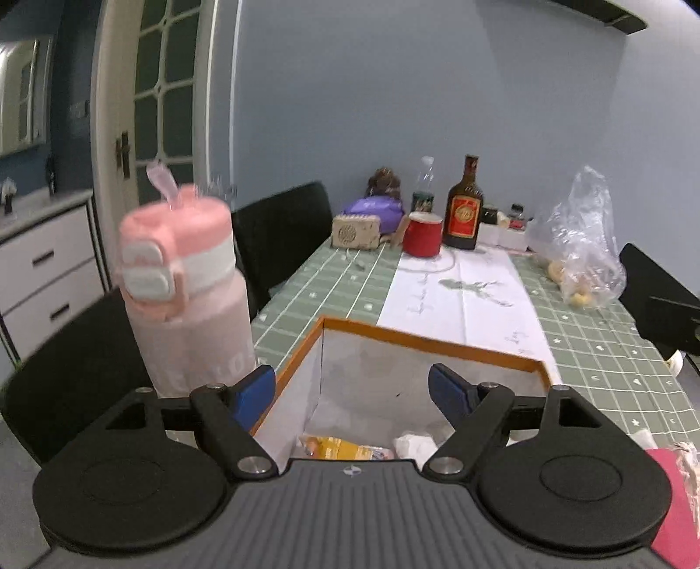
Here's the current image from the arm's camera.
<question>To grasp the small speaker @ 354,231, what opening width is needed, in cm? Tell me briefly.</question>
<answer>7.8 cm or so.</answer>
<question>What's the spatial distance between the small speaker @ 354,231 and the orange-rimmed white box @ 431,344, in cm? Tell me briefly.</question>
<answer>About 50.5 cm apart.</answer>
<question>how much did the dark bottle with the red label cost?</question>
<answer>can't tell from the photo.</answer>
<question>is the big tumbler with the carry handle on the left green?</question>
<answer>no, the tumbler on the left is pink with a white band near the top.</answer>
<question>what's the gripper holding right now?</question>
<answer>it doesn't look like it's holding anything, its jaws are open and empty.</answer>
